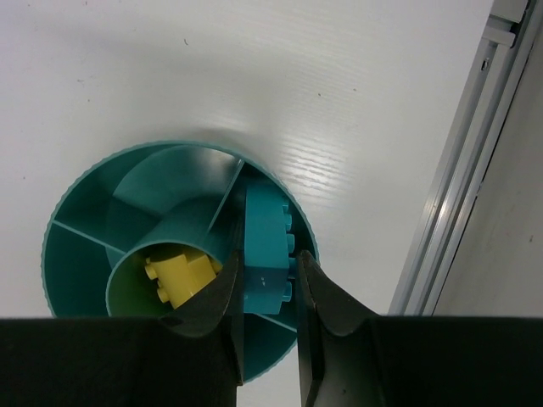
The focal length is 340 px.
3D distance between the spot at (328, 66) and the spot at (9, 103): 23.5 centimetres
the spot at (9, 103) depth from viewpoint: 23.9 centimetres
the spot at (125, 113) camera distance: 24.6 centimetres
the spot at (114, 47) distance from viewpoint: 23.6 centimetres
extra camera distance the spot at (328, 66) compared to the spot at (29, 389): 22.0 centimetres
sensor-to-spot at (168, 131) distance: 25.1 centimetres
